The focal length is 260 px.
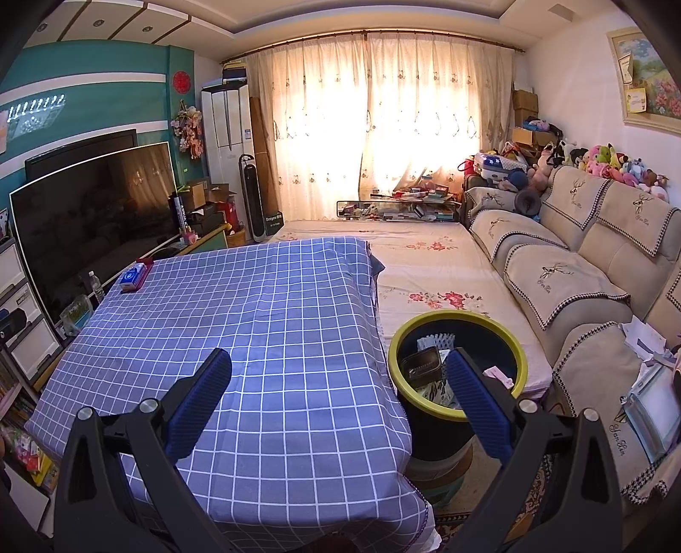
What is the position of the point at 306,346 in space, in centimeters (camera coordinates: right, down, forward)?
(-4.3, 9.1, 34.5)

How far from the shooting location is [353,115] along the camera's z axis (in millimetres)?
2387

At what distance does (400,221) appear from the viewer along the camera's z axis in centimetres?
243.9

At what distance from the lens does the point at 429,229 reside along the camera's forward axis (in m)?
2.219

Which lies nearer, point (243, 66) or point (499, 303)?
point (499, 303)

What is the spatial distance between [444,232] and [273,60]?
265.0 cm

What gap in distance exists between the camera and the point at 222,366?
98 millimetres

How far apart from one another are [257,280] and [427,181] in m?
2.596

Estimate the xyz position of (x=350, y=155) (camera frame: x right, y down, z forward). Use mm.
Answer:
(132, -1334, 2609)

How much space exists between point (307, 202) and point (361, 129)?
40.69 inches

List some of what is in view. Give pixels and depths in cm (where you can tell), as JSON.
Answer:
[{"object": "beige sofa", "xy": [575, 264]}, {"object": "floral mat", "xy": [426, 273], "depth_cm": 153.7}]

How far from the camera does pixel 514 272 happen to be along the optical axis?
1169 millimetres

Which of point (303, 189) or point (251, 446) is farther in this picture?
point (303, 189)

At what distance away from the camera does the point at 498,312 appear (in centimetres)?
114.2

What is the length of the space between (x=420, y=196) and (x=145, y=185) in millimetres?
2518

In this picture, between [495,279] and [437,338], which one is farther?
[495,279]

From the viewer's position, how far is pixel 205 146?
2.173 m

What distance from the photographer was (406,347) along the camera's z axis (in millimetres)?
427
